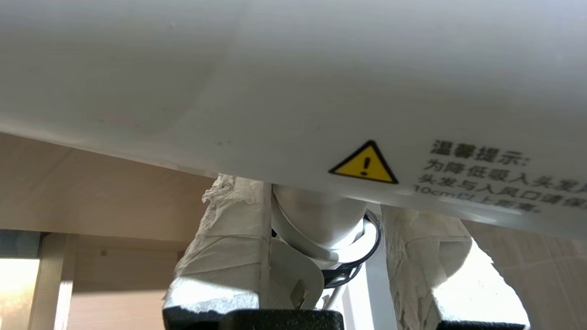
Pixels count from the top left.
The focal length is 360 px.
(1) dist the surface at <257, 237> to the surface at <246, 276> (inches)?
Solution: 0.5 in
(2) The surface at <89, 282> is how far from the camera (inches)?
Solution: 26.8 in
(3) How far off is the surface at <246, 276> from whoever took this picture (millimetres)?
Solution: 84 mm
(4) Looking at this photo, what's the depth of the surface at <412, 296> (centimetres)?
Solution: 9.2 cm
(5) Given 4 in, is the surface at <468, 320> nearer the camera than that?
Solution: Yes
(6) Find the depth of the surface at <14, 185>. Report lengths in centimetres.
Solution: 33.5 cm
